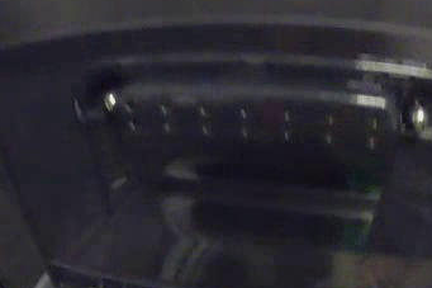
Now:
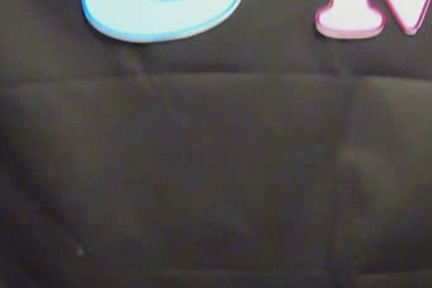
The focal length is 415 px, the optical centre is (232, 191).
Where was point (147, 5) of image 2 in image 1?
out of view
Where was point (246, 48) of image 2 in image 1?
out of view
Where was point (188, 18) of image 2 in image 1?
out of view
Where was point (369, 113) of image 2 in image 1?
out of view
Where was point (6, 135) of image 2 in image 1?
out of view
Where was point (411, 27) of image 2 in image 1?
out of view
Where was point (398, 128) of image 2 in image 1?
out of view
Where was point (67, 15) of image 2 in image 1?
out of view
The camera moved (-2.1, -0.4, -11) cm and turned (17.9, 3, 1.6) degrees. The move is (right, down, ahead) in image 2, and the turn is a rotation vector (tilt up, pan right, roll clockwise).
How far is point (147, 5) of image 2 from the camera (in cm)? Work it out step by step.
Same point in image 1: out of view, so can't triangulate
Depth by eye ≈ 60.0 cm
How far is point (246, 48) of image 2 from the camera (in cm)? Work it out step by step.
Same point in image 1: out of view, so can't triangulate
Depth by eye ≈ 62.0 cm
